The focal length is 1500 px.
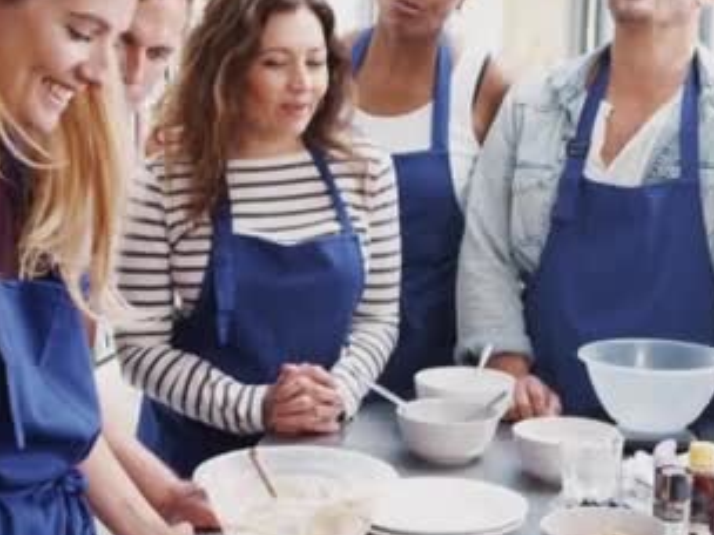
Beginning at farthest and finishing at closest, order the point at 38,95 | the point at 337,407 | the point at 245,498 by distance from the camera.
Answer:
the point at 337,407
the point at 245,498
the point at 38,95

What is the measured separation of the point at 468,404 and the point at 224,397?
343 mm

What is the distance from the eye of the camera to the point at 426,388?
2.16 metres

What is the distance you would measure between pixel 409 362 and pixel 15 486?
1.09 meters

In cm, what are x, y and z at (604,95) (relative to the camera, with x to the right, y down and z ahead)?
(39, -27, 234)

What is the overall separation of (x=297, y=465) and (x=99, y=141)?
18.9 inches

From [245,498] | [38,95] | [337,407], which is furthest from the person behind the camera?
[337,407]

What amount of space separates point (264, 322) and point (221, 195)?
0.19 metres

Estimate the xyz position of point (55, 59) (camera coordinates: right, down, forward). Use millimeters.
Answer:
(-289, -199, 1453)

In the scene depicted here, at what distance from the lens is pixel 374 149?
7.63 ft

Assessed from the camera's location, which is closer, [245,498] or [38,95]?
[38,95]

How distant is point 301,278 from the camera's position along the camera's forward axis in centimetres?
218

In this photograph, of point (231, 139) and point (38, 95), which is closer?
point (38, 95)

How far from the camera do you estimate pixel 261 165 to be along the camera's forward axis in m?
2.22

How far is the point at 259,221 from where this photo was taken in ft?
7.17

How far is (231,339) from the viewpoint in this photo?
2185 millimetres

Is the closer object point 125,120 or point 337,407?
point 125,120

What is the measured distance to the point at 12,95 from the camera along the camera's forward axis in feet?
4.83

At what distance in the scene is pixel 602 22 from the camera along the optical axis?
18.2 feet

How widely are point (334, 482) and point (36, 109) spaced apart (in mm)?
591

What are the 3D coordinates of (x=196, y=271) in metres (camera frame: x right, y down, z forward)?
(-0.23, 0.01, 2.17)

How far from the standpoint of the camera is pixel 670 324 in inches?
89.2

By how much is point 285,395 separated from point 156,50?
64 cm
